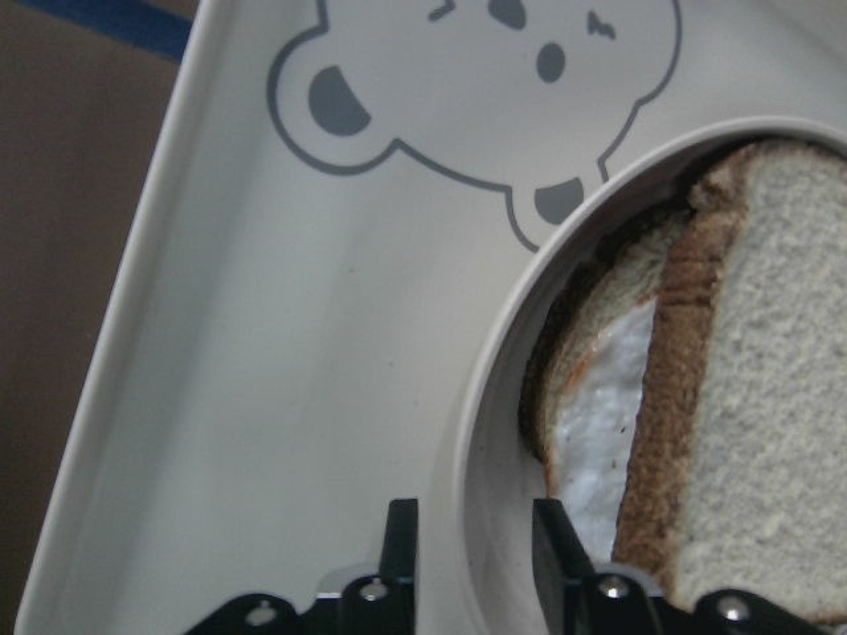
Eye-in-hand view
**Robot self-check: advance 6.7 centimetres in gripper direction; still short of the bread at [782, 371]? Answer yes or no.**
No.

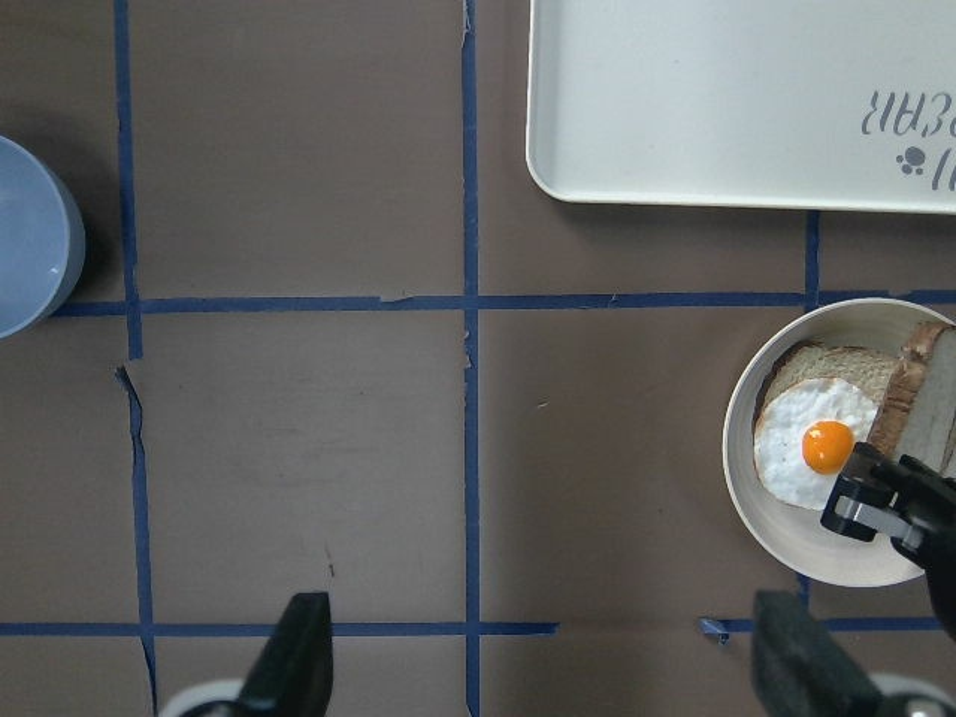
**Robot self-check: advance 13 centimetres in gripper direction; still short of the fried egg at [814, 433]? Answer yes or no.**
Yes.

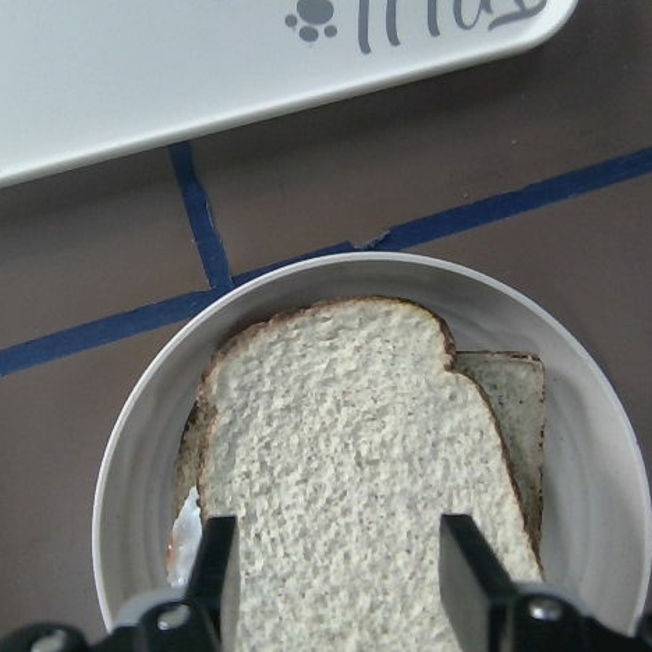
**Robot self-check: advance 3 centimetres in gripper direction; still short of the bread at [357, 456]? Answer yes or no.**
Yes.

